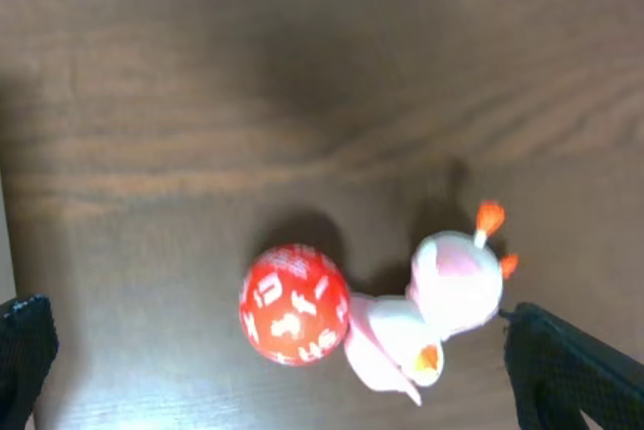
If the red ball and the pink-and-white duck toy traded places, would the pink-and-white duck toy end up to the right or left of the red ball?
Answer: left
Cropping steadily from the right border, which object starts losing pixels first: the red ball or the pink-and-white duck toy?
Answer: the pink-and-white duck toy
